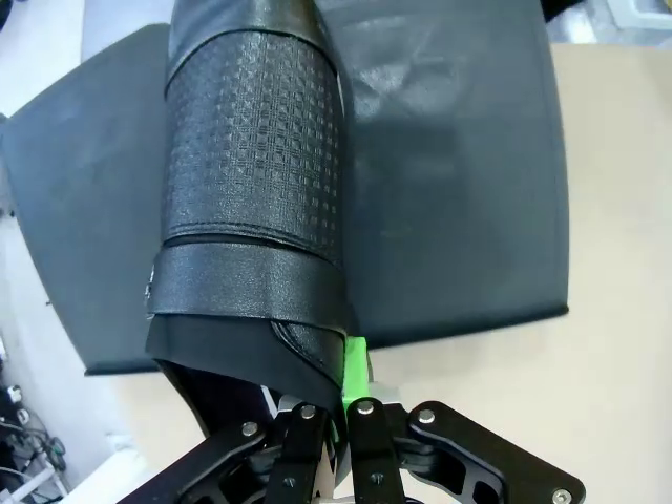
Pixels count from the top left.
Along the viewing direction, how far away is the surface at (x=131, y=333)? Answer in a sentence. The surface at (x=131, y=333) appears at a camera distance of 28.7 cm.
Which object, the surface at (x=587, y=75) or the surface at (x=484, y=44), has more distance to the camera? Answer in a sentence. Of the surface at (x=587, y=75) and the surface at (x=484, y=44), the more distant from the viewpoint is the surface at (x=587, y=75).
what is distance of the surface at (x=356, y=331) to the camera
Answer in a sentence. Looking through the camera, the surface at (x=356, y=331) is about 26.1 cm away.
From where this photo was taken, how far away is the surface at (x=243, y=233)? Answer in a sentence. The surface at (x=243, y=233) has a depth from the camera of 10.9 cm.
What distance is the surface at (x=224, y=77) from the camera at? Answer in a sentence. The photo places the surface at (x=224, y=77) at a depth of 11.7 cm.
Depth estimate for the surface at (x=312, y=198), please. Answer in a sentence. The range from the camera to the surface at (x=312, y=198) is 12.2 cm.
